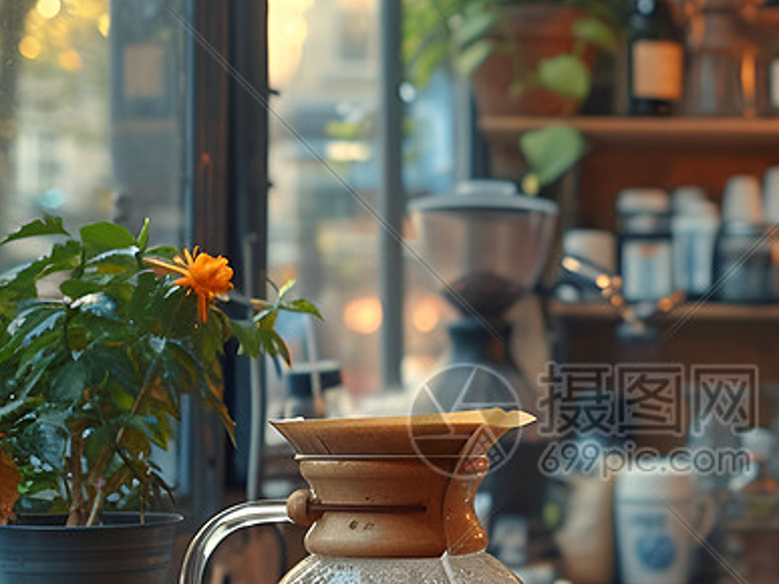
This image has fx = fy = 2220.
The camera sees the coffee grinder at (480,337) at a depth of 101.8 in.
